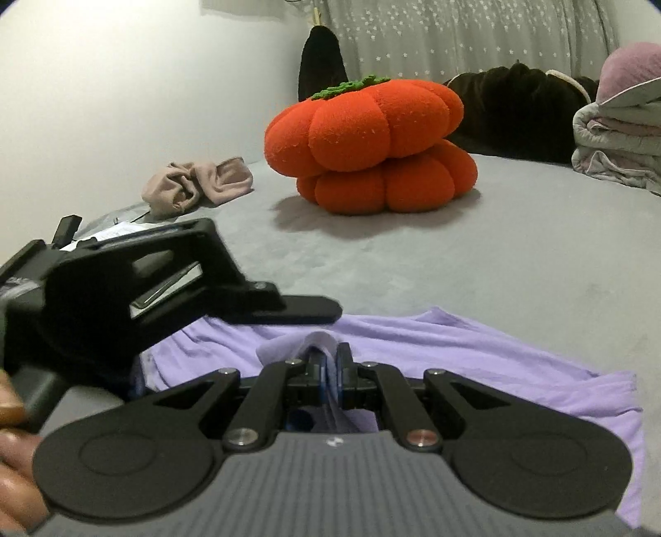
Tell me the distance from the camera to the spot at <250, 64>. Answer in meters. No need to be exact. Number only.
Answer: 1.90
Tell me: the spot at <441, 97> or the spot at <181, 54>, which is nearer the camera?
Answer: spot at <441, 97>
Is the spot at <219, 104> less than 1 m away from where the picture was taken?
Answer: No
